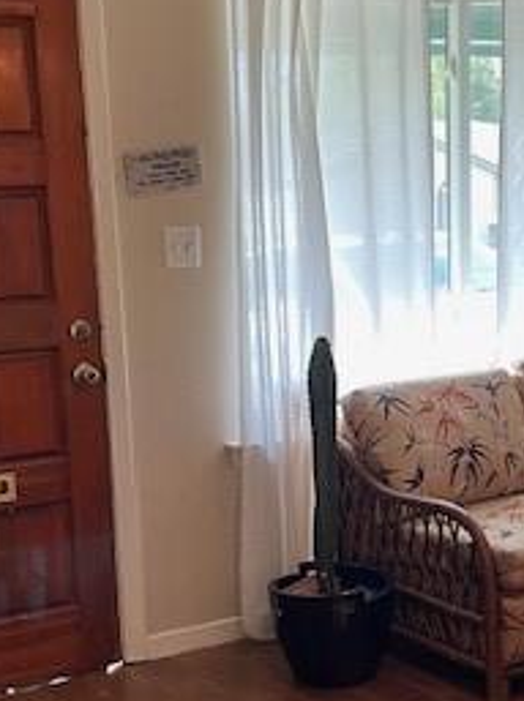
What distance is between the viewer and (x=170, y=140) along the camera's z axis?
398cm

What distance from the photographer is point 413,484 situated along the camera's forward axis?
13.1 feet

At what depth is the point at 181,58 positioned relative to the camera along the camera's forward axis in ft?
13.1

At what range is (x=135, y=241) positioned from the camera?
3.94 meters

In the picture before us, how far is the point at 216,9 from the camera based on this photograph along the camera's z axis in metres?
4.04

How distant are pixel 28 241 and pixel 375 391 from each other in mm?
1171

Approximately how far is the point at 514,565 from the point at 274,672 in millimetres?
855

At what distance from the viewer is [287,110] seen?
161 inches

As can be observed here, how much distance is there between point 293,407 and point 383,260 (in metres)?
0.58

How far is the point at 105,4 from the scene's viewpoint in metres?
3.86

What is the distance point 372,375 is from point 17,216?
1295 mm

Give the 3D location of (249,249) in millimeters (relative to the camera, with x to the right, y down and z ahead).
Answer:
(-39, -309, 4055)

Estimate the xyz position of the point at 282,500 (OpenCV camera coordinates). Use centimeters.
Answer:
(7, 49, 417)

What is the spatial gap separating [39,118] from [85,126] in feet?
0.47

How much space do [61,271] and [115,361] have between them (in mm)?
318

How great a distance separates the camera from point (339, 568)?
12.8ft

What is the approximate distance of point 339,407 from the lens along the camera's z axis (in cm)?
408

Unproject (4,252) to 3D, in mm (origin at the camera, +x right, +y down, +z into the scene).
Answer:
(-743, -279, 3747)
